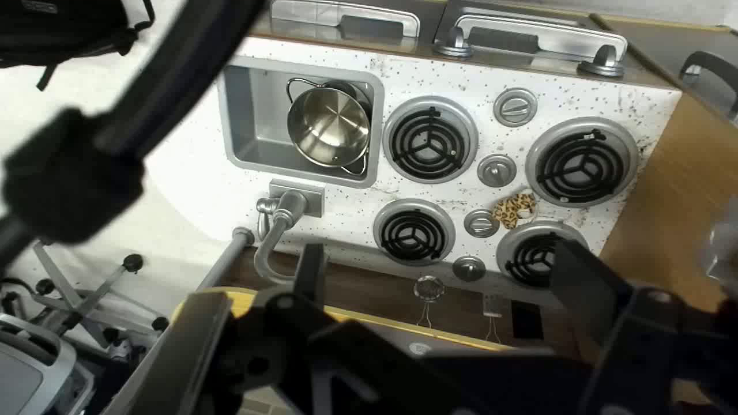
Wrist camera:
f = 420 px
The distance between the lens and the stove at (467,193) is 64 centimeters.
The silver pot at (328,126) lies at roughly 64 centimeters from the camera.
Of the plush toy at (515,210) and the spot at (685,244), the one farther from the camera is the plush toy at (515,210).
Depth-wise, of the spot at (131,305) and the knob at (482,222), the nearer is the knob at (482,222).
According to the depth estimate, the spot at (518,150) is 58 centimeters from the camera.
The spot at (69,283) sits 201 centimeters from the camera.
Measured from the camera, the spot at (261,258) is 59 centimeters away.
